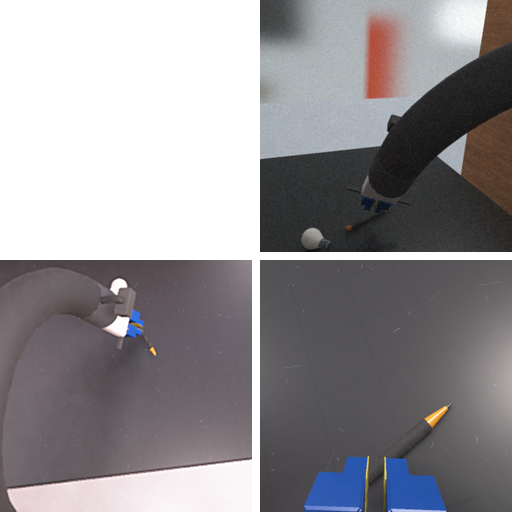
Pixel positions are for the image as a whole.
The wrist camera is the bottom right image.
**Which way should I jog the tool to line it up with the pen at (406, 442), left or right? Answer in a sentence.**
To grasp the pen at (406, 442), the jaws have to slide right.

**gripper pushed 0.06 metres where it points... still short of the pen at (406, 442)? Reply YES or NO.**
NO

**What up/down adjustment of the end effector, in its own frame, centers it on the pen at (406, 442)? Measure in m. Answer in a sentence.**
The vertical component of the pen at (406, 442)'s offset from the gripper axis, in the wrist image, is 0.006 metres up.

